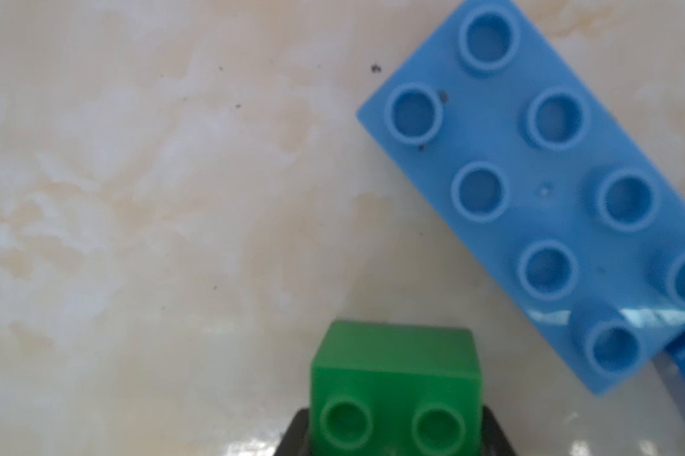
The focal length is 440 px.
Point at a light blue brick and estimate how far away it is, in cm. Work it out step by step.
Position in the image: (485, 118)
Endpoints: (422, 45), (673, 337)
Span in the image = √((673 - 422)² + (337 - 45)²) = 385 px
True span ≈ 6.2 cm
Depth = focal length × true span / span in the image = 440 × 6.2 / 385 = 7.1 cm
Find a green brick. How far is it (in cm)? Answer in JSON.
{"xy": [394, 377], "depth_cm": 7.9}
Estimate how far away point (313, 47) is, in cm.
9.6
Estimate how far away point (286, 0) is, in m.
0.096
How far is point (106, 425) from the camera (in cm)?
11.0
